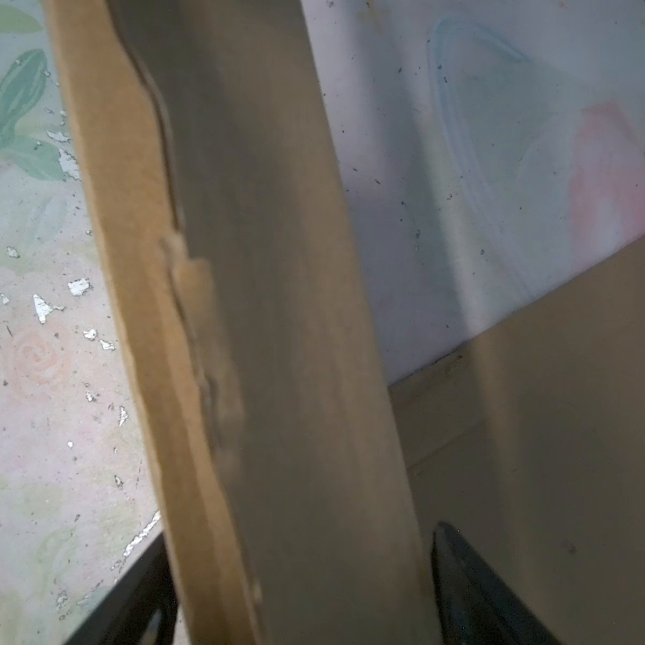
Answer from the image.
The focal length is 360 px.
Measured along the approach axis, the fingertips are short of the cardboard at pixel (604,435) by 143mm.
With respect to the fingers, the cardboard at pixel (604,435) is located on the right.
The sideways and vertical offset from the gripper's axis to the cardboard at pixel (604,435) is 224mm right and 91mm down.
